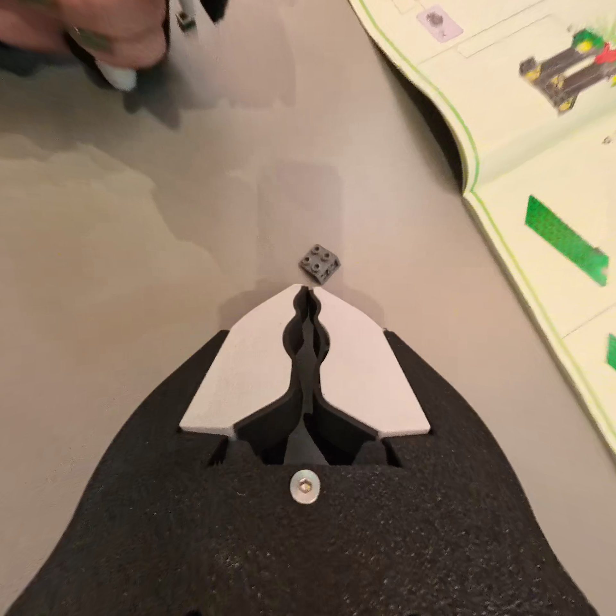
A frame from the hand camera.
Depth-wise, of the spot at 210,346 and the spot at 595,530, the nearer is the spot at 210,346.
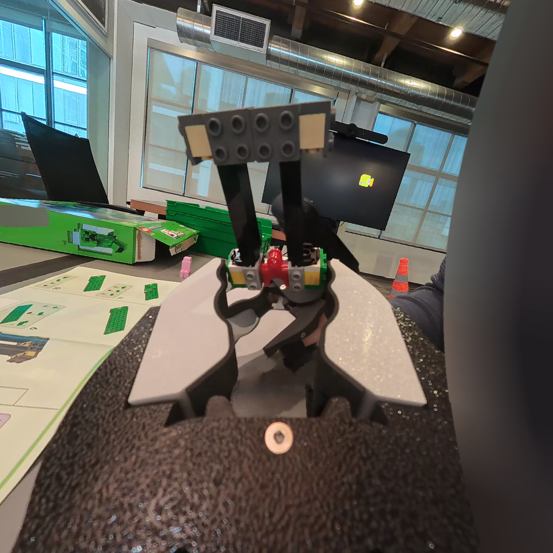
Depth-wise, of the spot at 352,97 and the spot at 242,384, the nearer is the spot at 242,384.
